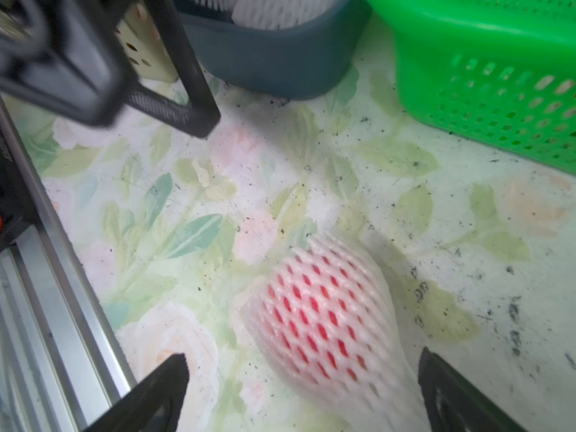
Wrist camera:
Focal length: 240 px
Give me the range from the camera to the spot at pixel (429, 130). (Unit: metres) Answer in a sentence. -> Seen from the camera, the spot at pixel (429, 130) lies at a depth of 0.174 m.
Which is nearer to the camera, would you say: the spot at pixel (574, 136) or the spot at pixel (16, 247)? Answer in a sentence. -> When the spot at pixel (574, 136) and the spot at pixel (16, 247) are compared by distance to the camera, the closer is the spot at pixel (574, 136).
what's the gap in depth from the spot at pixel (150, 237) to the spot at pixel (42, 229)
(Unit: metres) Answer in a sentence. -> The camera's distance to the spot at pixel (42, 229) is greater than its distance to the spot at pixel (150, 237) by 0.032 m.
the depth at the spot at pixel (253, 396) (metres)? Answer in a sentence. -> From the viewpoint of this photo, the spot at pixel (253, 396) is 0.155 m away.
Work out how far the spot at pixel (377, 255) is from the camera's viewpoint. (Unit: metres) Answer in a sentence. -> From the lens, the spot at pixel (377, 255) is about 0.160 m away.
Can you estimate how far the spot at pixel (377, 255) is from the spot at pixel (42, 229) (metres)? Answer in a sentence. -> As the crow flies, the spot at pixel (42, 229) to the spot at pixel (377, 255) is 0.299 m.
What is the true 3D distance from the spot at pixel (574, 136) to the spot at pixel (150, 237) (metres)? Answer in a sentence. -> The distance of the spot at pixel (574, 136) from the spot at pixel (150, 237) is about 0.279 m.
